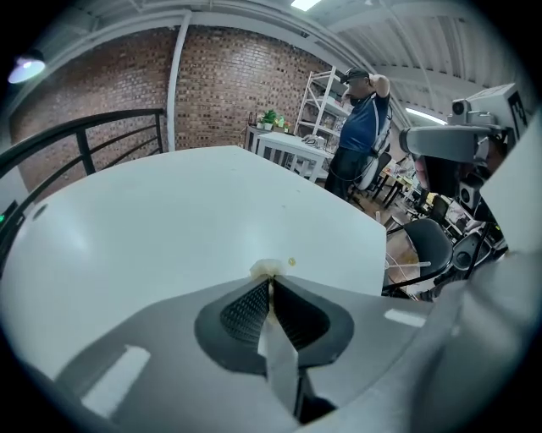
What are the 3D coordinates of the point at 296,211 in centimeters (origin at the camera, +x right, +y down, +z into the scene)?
(4.1, -0.4, 21.9)

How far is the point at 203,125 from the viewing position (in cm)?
160.6

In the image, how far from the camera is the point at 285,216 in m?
0.201

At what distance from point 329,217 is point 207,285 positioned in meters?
0.213

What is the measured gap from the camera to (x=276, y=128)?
5.373 feet

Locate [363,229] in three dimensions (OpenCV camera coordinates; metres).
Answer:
(0.178, 0.031, 0.222)

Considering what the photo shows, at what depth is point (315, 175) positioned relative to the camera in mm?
1045

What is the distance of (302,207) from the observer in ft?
0.765

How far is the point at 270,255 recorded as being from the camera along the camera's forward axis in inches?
5.59

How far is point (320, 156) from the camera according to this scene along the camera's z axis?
94.2cm

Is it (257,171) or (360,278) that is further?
(257,171)

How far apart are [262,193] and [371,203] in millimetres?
3268

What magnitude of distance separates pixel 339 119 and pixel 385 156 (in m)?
1.156

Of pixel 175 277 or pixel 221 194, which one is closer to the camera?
pixel 175 277

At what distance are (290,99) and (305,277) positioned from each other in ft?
8.295

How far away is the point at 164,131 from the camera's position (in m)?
1.421

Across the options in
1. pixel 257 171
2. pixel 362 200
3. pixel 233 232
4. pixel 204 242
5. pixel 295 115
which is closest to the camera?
pixel 204 242

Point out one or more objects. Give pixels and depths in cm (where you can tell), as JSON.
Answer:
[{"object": "person", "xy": [360, 119]}, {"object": "tissue", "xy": [267, 270]}, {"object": "tabletop", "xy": [170, 229], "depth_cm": 13.5}]
